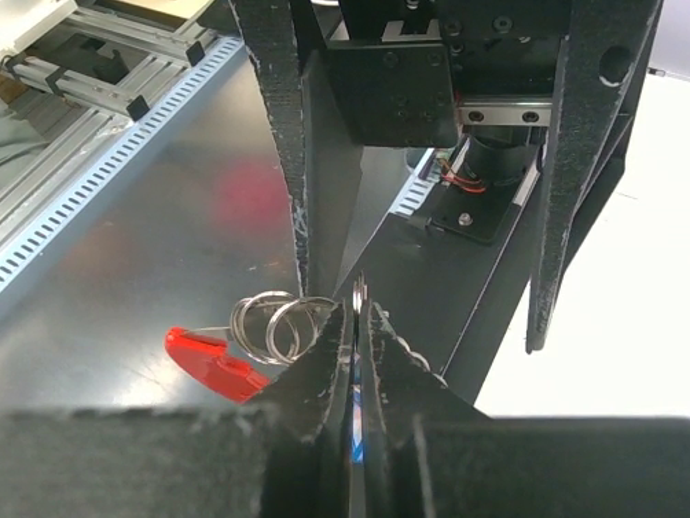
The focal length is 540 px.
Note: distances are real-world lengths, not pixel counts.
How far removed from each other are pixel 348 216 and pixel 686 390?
40.5 cm

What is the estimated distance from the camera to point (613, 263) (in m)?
0.521

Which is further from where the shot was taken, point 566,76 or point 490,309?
point 490,309

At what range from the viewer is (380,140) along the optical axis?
0.197 meters

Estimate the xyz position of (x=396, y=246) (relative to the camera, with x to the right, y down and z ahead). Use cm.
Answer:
(5.4, -1.3, 55.5)

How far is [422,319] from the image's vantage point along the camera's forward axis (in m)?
0.507

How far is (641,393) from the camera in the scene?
44.9 centimetres

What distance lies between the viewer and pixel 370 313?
0.136 m

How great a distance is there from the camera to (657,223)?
0.540m

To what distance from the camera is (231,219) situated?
603 millimetres

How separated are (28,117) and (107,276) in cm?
47.0

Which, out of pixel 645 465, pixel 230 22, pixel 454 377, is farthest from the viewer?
pixel 230 22

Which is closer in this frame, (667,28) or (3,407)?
(3,407)

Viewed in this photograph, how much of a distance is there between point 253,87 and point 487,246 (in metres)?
0.394

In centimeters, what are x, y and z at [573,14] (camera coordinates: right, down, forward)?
(5.6, -6.0, 12.8)

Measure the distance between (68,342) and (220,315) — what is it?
0.508ft

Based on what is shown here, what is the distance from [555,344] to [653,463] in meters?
0.487

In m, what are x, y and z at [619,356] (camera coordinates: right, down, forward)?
(0.245, 0.087, 0.469)

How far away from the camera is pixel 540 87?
0.178m

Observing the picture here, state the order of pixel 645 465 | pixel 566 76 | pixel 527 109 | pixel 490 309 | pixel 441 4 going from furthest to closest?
pixel 490 309
pixel 527 109
pixel 441 4
pixel 566 76
pixel 645 465

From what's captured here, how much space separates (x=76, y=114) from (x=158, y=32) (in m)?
0.172

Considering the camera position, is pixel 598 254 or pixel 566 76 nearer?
pixel 566 76

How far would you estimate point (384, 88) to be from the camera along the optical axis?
0.180m
